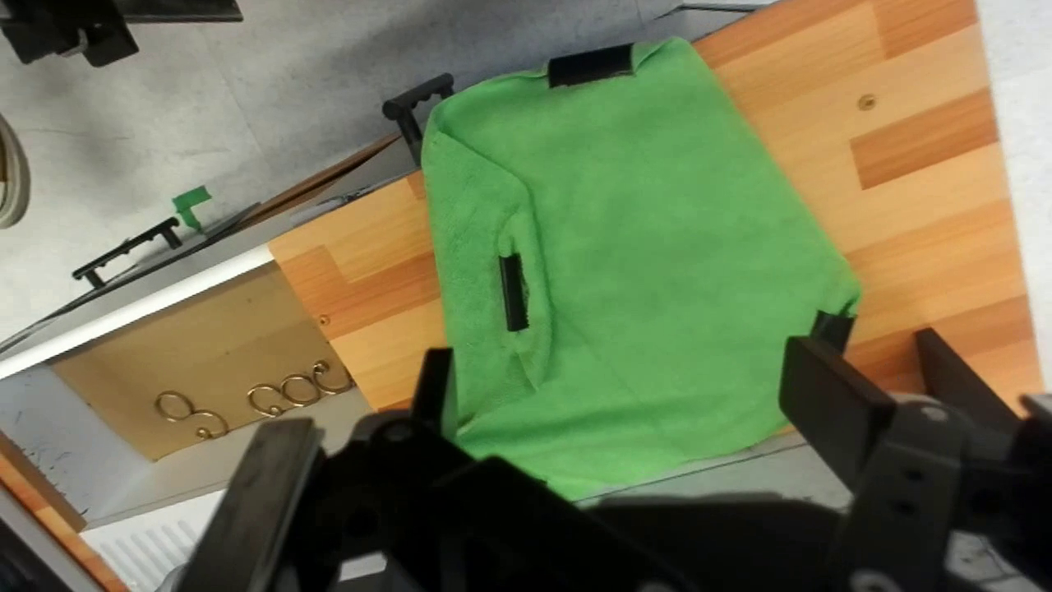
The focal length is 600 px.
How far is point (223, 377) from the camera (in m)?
0.569
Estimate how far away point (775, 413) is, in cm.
37.6
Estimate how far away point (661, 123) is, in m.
0.318
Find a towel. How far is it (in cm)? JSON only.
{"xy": [608, 178], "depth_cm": 33.5}
